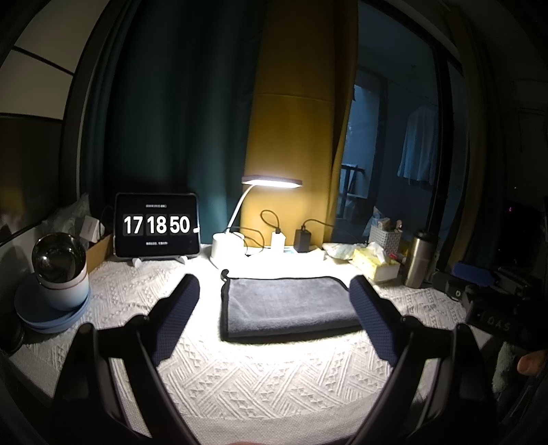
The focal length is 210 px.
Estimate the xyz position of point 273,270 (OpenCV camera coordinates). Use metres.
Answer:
(0.001, 0.140, 0.587)

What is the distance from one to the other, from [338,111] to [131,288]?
737 mm

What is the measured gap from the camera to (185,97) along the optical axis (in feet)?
1.697

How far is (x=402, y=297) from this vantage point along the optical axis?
0.467 m

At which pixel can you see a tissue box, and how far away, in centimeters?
(375,262), 52.1 centimeters

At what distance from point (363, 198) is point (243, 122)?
208.7 cm

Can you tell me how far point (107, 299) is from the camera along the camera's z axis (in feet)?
1.024

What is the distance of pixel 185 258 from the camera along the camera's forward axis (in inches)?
21.28

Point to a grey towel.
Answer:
[288, 305]

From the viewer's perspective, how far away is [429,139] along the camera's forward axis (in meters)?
1.482

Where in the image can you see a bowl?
(58, 274)

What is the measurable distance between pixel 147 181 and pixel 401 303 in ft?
2.629

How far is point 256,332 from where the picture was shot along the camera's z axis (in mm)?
323

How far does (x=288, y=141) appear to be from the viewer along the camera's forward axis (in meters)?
0.587

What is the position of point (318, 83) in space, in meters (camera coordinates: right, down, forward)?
(0.136, -0.418, 0.526)

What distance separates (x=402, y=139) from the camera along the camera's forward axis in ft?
6.104

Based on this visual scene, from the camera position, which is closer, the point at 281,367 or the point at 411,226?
the point at 281,367

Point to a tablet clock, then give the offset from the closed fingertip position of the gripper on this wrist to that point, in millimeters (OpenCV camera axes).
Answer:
(157, 225), offset (-325, -22, 395)

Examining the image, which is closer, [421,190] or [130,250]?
[130,250]

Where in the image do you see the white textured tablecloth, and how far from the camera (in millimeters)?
(260, 373), 252 millimeters

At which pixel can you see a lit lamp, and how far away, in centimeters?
(271, 181), 43.6 centimeters

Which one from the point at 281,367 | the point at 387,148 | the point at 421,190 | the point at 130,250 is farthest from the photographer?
the point at 387,148

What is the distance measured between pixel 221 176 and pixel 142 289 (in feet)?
1.286
